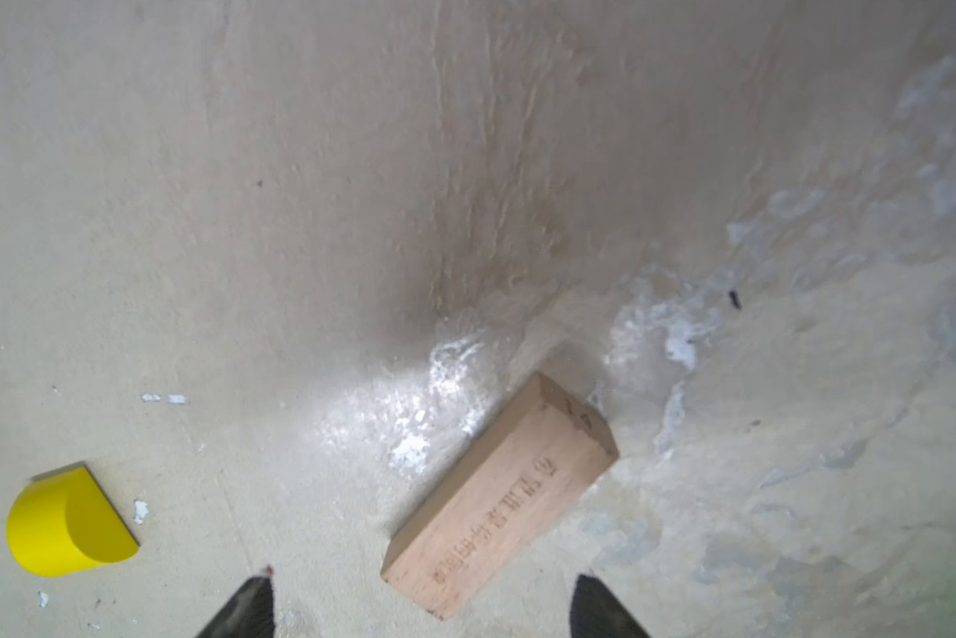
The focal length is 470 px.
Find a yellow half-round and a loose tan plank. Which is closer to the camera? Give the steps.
Yellow half-round: pixel (70, 531), depth ≈ 15.4 cm
Loose tan plank: pixel (500, 494), depth ≈ 12.3 cm
Comparison: 12.3 < 15.4
Closer: loose tan plank
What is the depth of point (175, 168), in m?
0.121
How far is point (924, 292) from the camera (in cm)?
10.2
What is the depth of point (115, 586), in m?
0.187
